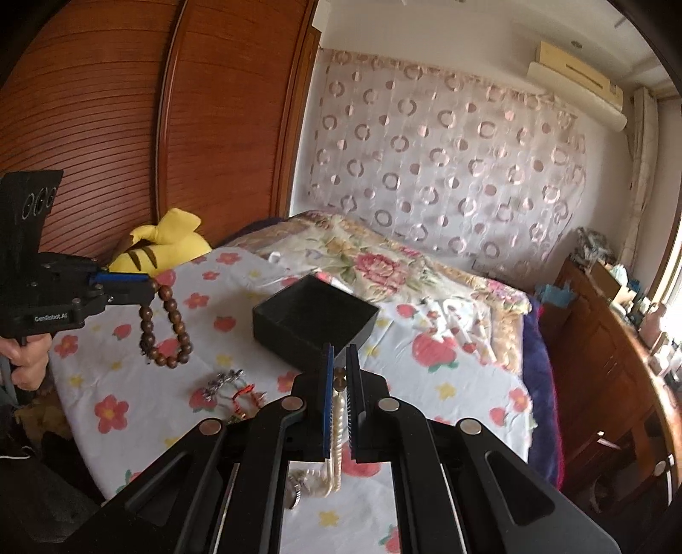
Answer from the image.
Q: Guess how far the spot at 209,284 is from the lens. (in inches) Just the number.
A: 17.3
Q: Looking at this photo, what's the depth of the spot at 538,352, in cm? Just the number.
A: 84.6
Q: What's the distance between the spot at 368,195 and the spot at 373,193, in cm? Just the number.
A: 4.9
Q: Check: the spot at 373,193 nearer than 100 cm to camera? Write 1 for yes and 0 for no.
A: 0
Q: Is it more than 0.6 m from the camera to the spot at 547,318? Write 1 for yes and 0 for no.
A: 1
